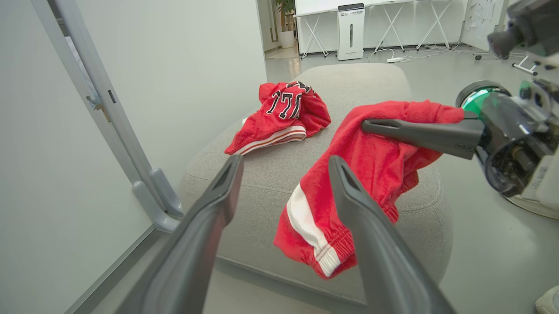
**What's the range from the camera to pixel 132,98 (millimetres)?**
573 mm or so.

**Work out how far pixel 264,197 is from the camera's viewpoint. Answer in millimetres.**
Maybe 374 mm.

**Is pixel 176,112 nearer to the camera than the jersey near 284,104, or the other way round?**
Looks like the jersey near 284,104.

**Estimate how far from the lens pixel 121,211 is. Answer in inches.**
Depth: 22.4 in.

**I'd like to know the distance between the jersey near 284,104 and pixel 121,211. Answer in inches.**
My estimate is 20.9 in.

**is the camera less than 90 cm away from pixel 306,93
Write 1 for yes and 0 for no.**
1

